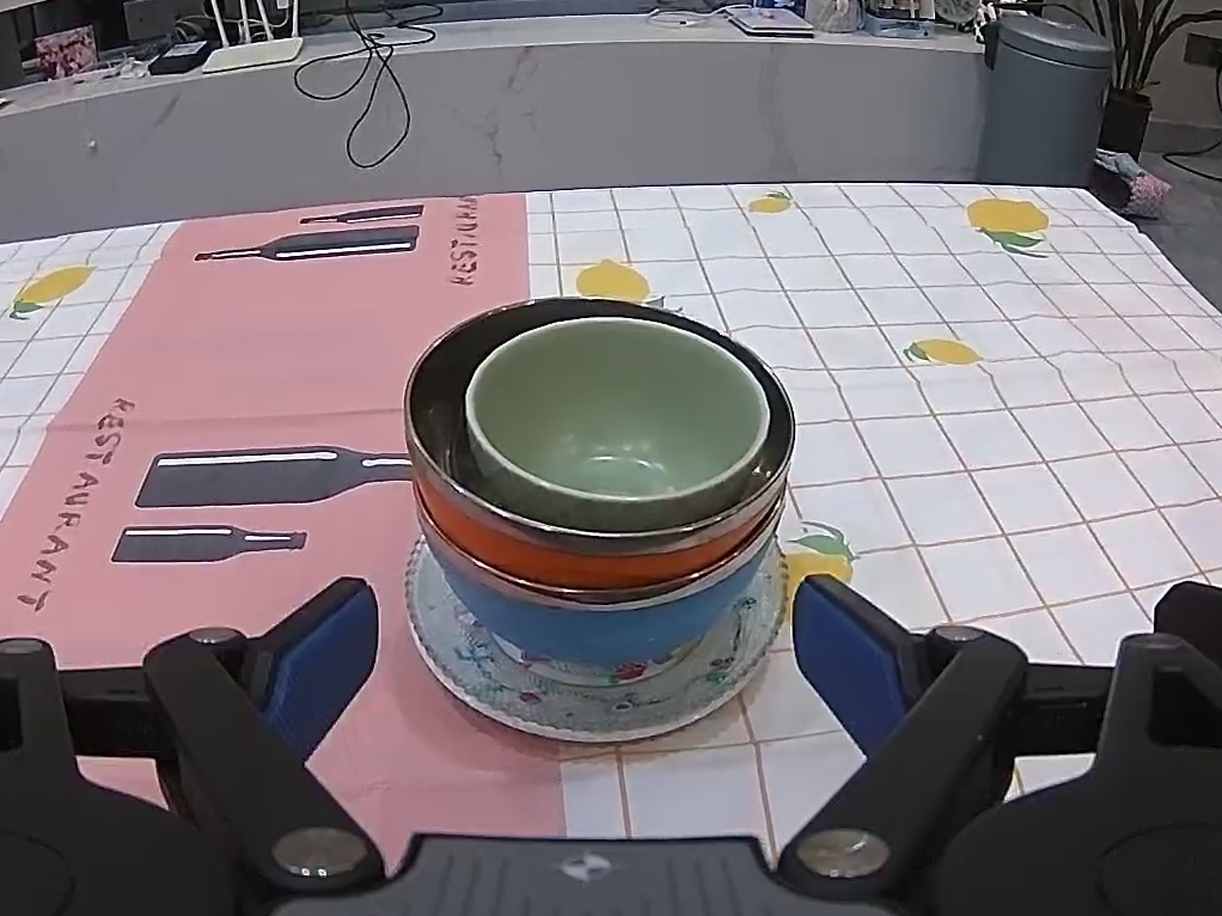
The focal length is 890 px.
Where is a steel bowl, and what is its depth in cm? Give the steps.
Location: (428, 419)
Opposite edges: (405, 432), (791, 456)
Apparent span = √((791 - 405)² + (456 - 432)²) = 387 px
Physical span ≈ 12.2 cm
Distance from the camera = focal length · physical span / apparent span = 890 · 12.2 / 387 = 28.1 cm
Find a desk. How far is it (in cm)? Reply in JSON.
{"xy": [1000, 419], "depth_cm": 47.2}
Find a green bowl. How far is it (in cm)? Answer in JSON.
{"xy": [613, 434], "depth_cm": 31.7}
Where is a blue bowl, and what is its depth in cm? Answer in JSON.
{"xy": [593, 626], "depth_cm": 26.6}
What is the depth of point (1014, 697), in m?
0.08
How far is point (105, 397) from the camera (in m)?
0.50
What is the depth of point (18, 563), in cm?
38.7
